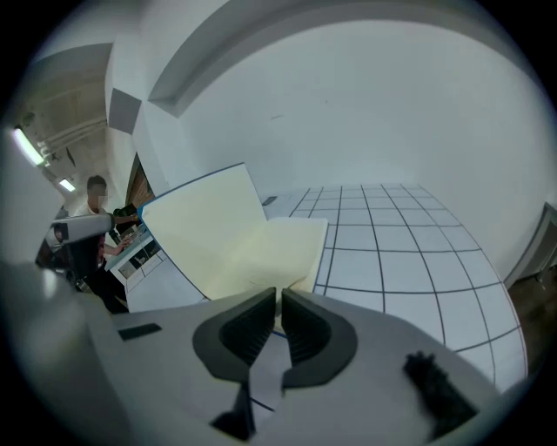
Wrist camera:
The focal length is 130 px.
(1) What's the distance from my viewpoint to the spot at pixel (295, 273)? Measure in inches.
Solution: 6.8
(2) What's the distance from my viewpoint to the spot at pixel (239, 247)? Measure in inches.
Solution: 9.7
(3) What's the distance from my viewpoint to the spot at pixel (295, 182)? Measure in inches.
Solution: 19.6
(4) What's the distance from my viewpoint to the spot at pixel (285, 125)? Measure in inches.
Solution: 15.4
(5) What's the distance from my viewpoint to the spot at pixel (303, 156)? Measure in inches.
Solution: 17.0
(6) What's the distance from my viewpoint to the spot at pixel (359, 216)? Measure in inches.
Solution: 10.0
